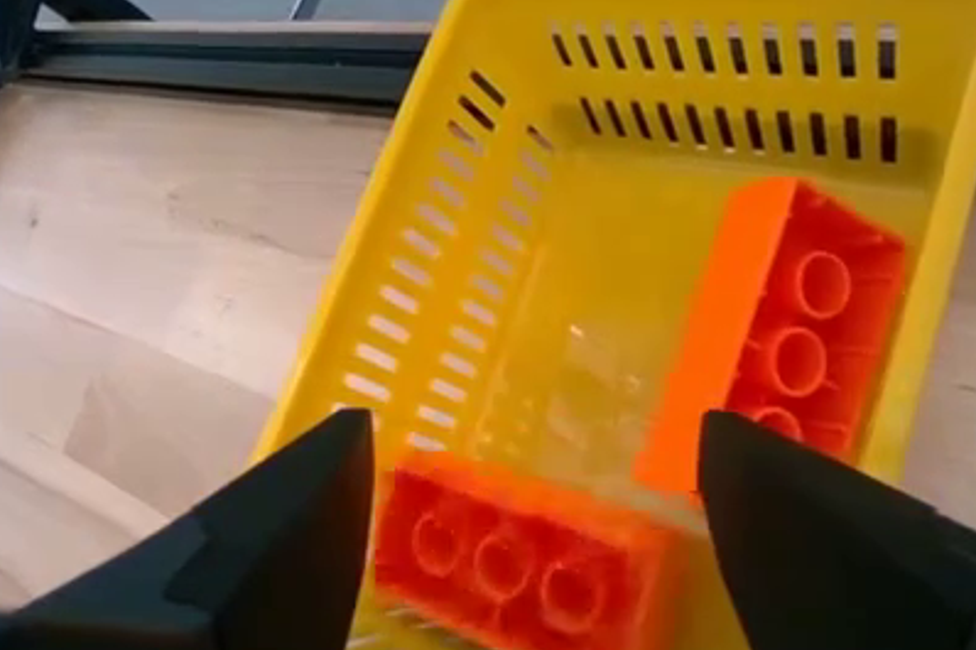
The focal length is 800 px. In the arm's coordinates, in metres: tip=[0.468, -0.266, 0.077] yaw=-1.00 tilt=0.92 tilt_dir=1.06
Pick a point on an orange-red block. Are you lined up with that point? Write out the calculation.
Orange-red block: pixel (526, 562)
Spot straight below the gripper: (711, 510)
Offset right in the picture ≈ -0.026 m
Offset up in the picture ≈ -0.013 m
Picture right, in the arm's axes = (cos(yaw), sin(yaw)) = (cos(-1.00), sin(-1.00)) = (0.540, -0.841)
Picture up, in the arm's axes = (-sin(yaw), cos(yaw)) = (0.841, 0.540)
Move = offset right × picture right + offset up × picture up = -0.026 × (0.540, -0.841) + (-0.013) × (0.841, 0.540) = (-0.025, 0.015) m
New position = tip + move = (0.468, -0.266) + (-0.025, 0.015) = (0.443, -0.251) m
Distance to move = √((-0.025)² + 0.015²) = 0.029 m
Lined up (within 0.02 m)? 0.029 ≥ 0.02, so no
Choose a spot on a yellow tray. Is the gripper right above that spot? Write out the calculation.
Yellow tray: pixel (629, 87)
Spot straight below the gripper: (711, 510)
Offset right in the picture ≈ -0.001 m
Offset up in the picture ≈ 0.093 m
Picture right, in the arm's axes = (cos(yaw), sin(yaw)) = (cos(-1.00), sin(-1.00)) = (0.540, -0.841)
Picture up, in the arm's axes = (-sin(yaw), cos(yaw)) = (0.841, 0.540)
Move = offset right × picture right + offset up × picture up = -0.001 × (0.540, -0.841) + 0.093 × (0.841, 0.540) = (0.078, 0.051) m
New position = tip + move = (0.468, -0.266) + (0.078, 0.051) = (0.546, -0.215) m
Distance to move = √(0.078² + 0.051²) = 0.093 m
Lined up (within 0.02 m)? 0.093 ≥ 0.02, so no
